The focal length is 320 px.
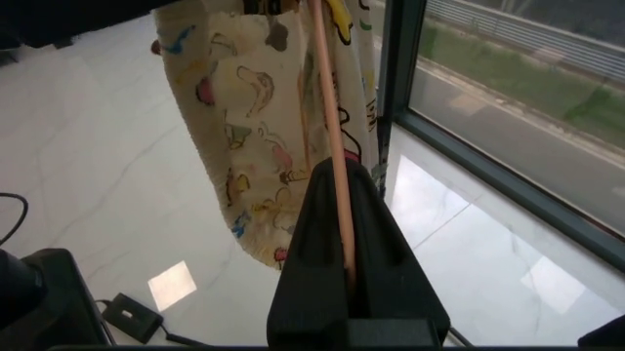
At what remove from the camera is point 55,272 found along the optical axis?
0.424 metres

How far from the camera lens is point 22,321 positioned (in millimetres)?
379

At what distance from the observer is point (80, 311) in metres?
0.393
